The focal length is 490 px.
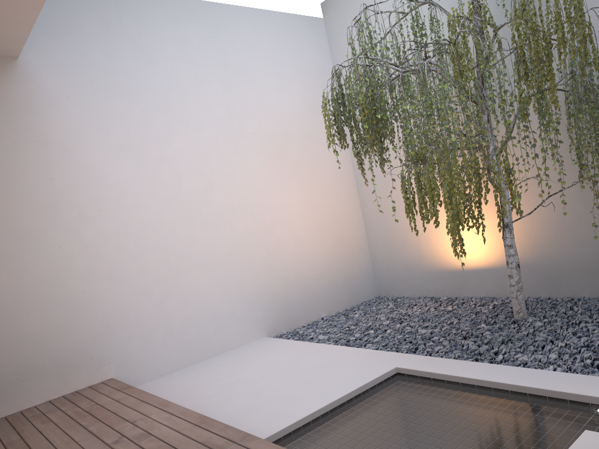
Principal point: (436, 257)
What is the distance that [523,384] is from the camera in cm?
260

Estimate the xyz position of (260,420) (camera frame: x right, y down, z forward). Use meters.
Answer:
(-1.00, 0.93, 2.82)

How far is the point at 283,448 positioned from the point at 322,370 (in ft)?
4.50

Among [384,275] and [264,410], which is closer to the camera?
[264,410]

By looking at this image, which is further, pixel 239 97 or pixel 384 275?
pixel 384 275

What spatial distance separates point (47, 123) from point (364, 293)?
3.28m

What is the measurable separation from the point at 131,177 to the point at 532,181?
3320mm

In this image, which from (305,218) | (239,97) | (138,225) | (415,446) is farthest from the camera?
(305,218)

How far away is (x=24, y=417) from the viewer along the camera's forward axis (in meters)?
3.29

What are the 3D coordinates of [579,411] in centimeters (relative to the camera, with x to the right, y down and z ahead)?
(68, 72, 231)

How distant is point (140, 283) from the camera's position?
160 inches

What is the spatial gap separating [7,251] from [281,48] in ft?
9.86

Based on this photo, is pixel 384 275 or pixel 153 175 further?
pixel 384 275

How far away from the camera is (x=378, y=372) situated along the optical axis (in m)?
3.22

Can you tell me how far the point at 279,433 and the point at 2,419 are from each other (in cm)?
224

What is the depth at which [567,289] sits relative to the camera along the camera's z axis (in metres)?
4.21

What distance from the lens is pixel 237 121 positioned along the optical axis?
4712 mm

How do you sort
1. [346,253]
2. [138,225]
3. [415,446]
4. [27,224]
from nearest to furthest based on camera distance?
[415,446], [27,224], [138,225], [346,253]

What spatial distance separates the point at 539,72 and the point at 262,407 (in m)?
2.57

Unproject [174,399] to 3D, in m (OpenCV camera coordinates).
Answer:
(-1.86, 1.01, 3.50)

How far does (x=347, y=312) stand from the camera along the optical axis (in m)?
5.36

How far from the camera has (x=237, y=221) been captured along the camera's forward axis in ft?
15.3

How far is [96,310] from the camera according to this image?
12.5 feet
